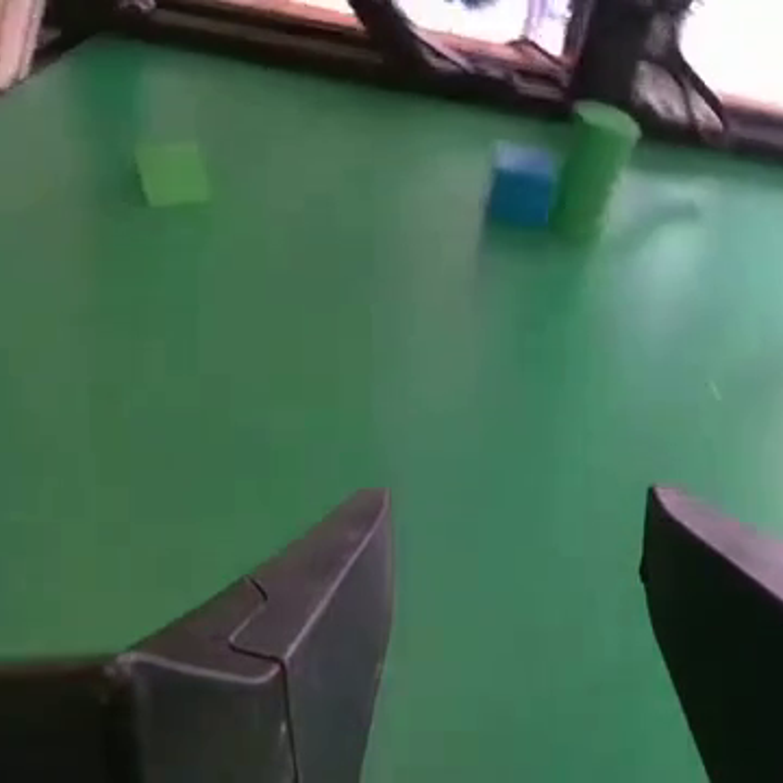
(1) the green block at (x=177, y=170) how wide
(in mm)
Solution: 31 mm
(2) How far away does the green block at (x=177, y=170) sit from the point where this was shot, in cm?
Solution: 33.6 cm
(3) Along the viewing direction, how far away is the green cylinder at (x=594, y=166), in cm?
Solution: 35.0 cm
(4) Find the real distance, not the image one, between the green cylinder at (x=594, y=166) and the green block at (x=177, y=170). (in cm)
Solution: 20.3 cm
